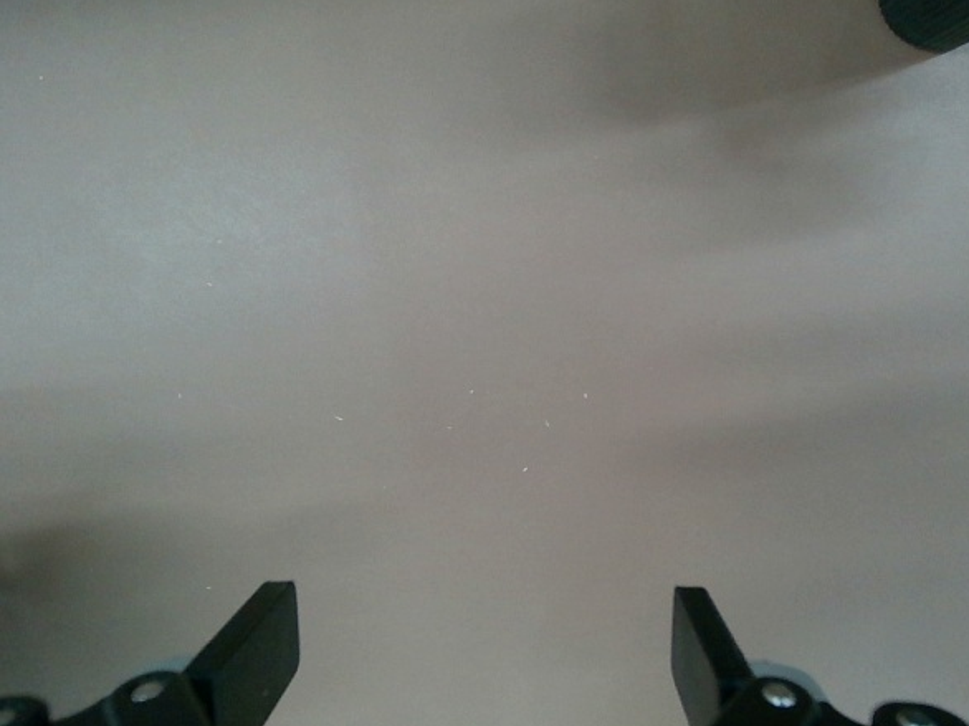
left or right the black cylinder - right
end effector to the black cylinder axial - 10.2 inches
